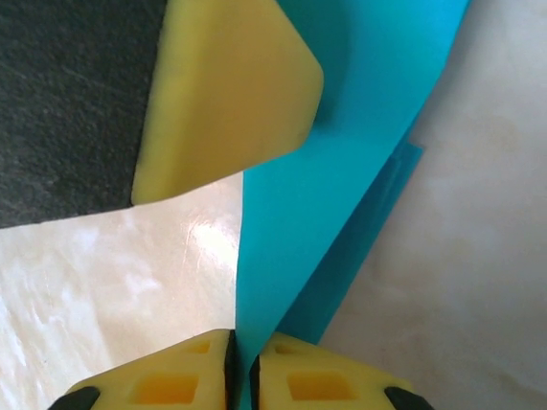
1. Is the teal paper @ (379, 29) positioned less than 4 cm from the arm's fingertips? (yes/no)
No.
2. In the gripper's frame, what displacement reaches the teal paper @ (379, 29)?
2.8 cm to the right, 7.2 cm up and 1.5 cm forward.
